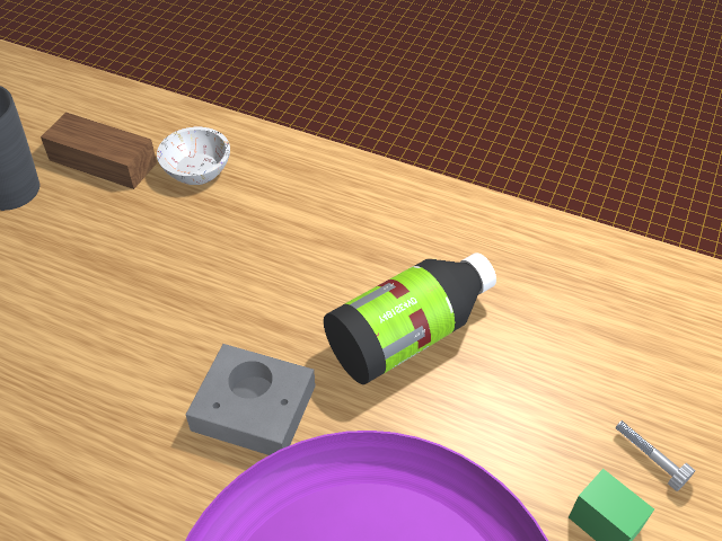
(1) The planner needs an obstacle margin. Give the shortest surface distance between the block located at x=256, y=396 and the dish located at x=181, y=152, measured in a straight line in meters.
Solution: 0.18
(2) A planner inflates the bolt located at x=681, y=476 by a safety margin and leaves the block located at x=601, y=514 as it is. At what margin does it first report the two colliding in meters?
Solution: 0.04
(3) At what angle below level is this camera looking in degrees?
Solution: 50
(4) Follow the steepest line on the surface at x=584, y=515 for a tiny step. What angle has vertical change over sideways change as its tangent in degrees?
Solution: 90
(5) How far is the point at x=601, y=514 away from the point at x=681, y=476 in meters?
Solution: 0.07
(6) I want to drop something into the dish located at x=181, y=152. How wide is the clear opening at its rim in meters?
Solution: 0.06
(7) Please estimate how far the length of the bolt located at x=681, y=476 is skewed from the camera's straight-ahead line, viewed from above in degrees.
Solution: 41
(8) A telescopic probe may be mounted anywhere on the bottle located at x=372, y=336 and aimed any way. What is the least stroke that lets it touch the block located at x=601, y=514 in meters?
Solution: 0.15
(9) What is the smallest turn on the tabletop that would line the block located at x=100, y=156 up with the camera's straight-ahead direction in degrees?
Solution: 67
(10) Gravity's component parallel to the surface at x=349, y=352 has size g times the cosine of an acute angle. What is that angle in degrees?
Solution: 0
